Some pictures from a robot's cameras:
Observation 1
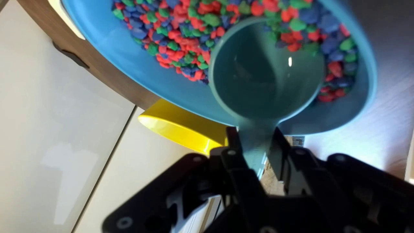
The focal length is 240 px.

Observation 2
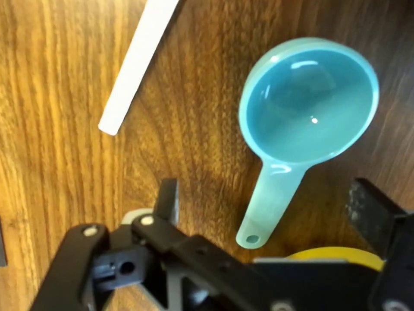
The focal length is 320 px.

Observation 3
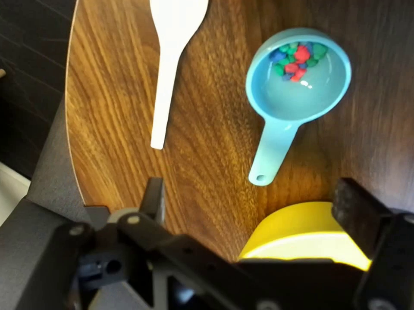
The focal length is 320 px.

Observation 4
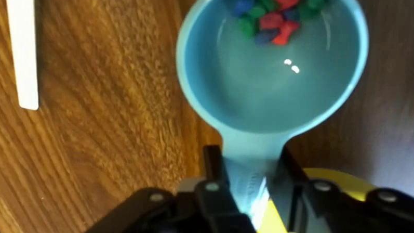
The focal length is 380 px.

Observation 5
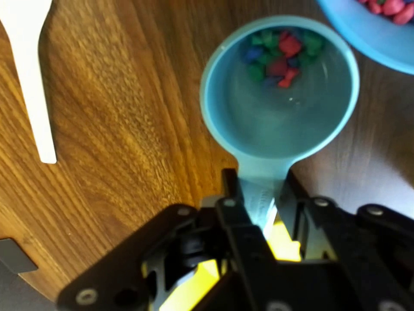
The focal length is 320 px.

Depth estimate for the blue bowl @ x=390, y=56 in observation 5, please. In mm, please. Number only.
134
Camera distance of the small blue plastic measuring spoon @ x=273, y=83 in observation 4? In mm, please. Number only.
166
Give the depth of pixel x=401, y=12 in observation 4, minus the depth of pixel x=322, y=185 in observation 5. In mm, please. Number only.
-78
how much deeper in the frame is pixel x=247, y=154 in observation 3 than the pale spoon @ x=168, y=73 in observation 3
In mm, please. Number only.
50
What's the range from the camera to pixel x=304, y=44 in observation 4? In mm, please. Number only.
161
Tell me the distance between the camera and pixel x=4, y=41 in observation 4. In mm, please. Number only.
196
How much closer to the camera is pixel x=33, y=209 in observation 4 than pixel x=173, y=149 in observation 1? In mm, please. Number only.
1792
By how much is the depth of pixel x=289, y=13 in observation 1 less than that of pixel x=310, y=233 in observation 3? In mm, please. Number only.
133
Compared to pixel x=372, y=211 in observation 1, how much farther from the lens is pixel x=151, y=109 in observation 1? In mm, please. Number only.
243
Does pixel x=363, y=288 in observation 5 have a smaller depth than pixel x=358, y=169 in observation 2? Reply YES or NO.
YES.
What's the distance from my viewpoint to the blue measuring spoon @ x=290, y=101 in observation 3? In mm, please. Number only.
234
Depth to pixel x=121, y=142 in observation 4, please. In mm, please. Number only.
239
